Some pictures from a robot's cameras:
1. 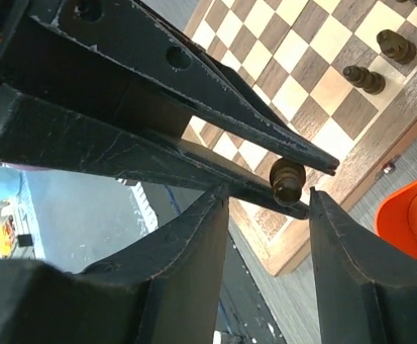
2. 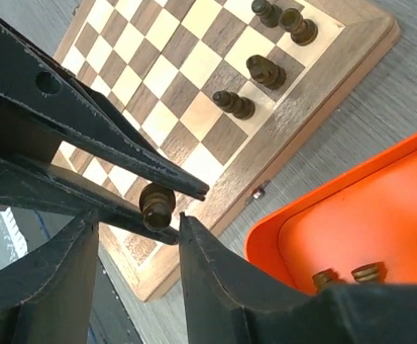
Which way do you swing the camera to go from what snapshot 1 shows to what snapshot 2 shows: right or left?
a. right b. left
a. right
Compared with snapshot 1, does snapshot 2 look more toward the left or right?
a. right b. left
a. right
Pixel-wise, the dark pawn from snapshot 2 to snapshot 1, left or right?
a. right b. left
a. right
